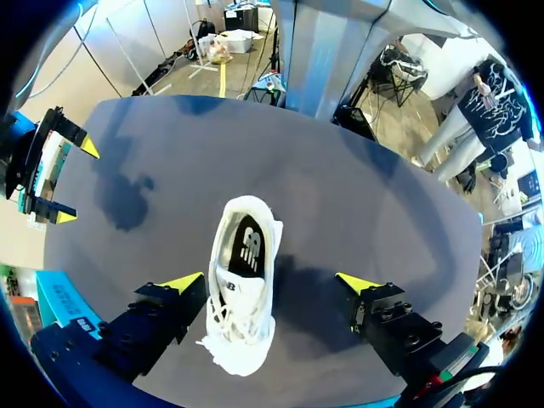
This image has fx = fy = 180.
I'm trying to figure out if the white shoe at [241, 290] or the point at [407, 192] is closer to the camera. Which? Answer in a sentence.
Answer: Depth-wise, of the white shoe at [241, 290] and the point at [407, 192], the nearer is the white shoe at [241, 290].
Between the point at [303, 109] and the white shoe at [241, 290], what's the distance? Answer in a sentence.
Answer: Between the point at [303, 109] and the white shoe at [241, 290], the distance is 0.728 m.
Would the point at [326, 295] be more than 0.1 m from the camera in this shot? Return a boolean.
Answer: true
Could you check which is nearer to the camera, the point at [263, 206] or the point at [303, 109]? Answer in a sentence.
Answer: Comparing the point at [263, 206] and the point at [303, 109], the smaller distance from the camera belongs to the point at [263, 206].
